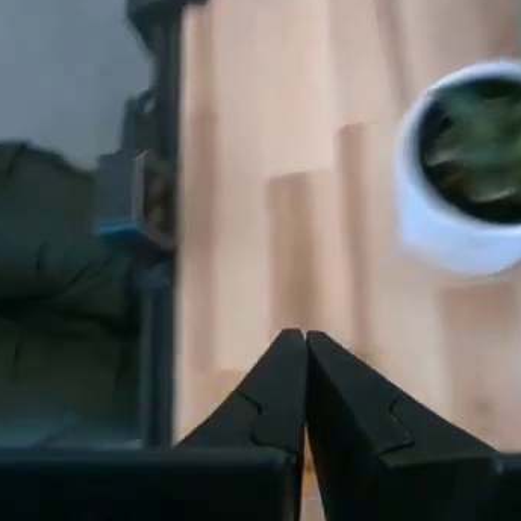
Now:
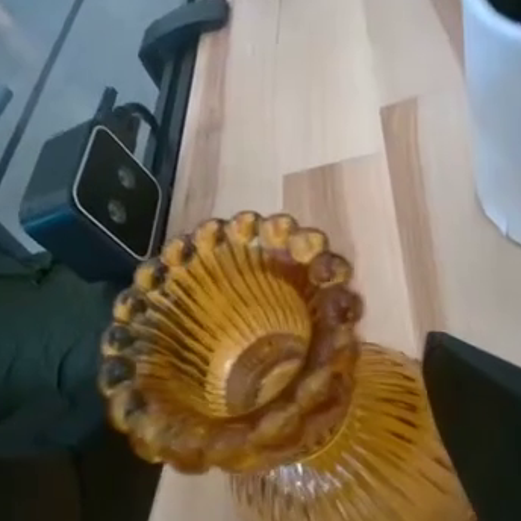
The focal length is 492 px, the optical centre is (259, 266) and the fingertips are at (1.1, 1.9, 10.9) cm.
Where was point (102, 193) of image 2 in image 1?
[148, 204]
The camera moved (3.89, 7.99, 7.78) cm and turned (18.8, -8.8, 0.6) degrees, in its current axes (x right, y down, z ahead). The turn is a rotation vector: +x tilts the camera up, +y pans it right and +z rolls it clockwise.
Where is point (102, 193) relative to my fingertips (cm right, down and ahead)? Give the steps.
Same point in image 1: (148, 204)
Lens distortion: small
Corrected for the turn = (148, 204) rotated by (-18.8, 8.8, -0.6) degrees = (225, 368)
Parallax in y = 368 − 193 = 175 px
Pixels from centre = 368 − 266 = 102 px
Depth = (focal length × move down − pixels from centre × move ahead) / parallax = (492 × 7.99 − 102 × 7.78) / 175 = (3931.08 − 793.56) / 175 = 3137.52 / 175 = 17.9 cm
Right of the camera = (x − centre x) × depth / focal length = (102 − 259) × 17.9 / 492 = -5.7 cm
Down from the camera = (y − centre y) × depth / focal length = (193 − 266) × 17.9 / 492 = -2.7 cm
Offset = (right, down, depth) − fingertips = (-5.7, -2.7, 17.9) − (1.1, 1.9, 10.9) = (-6.8, -4.6, 7.0) cm
Between the fingers? no
